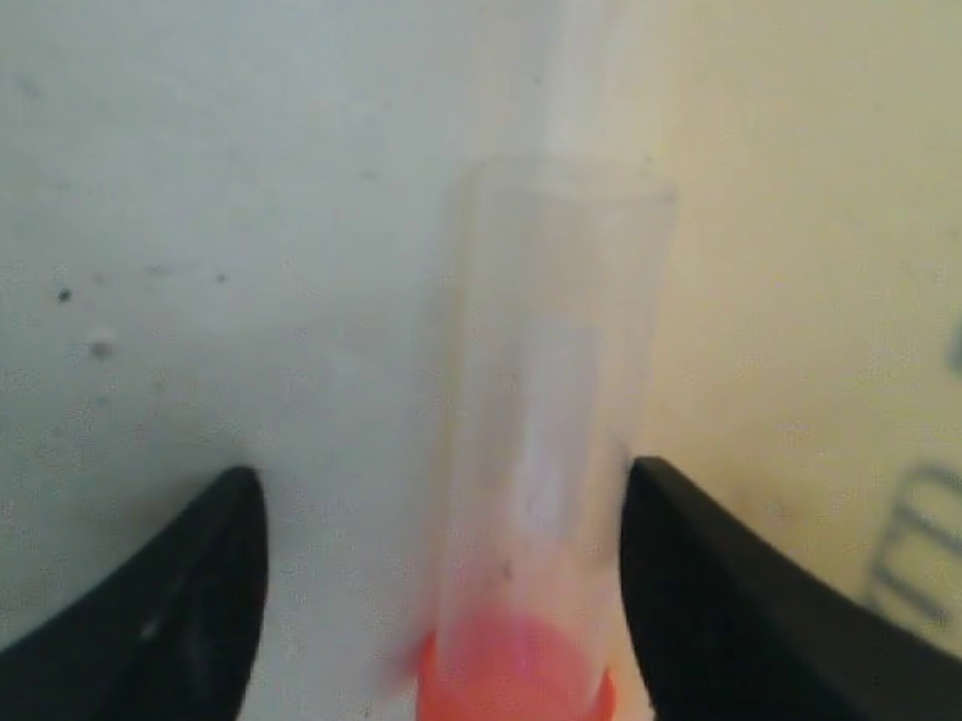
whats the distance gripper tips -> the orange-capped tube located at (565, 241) 0.045 m.
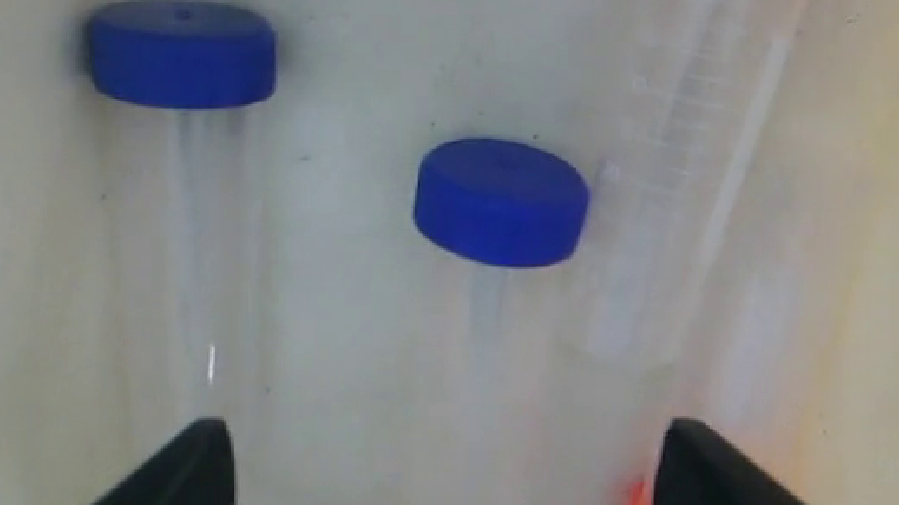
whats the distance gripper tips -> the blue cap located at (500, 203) 0.058 m.
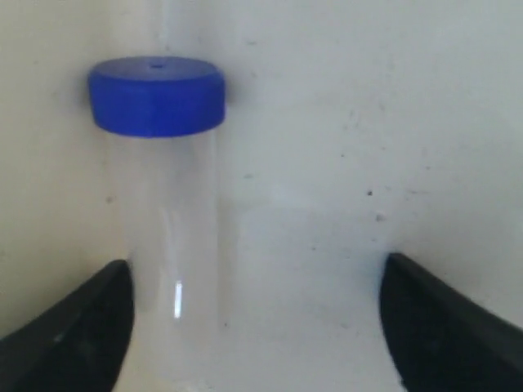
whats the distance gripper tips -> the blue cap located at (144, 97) 0.065 m.
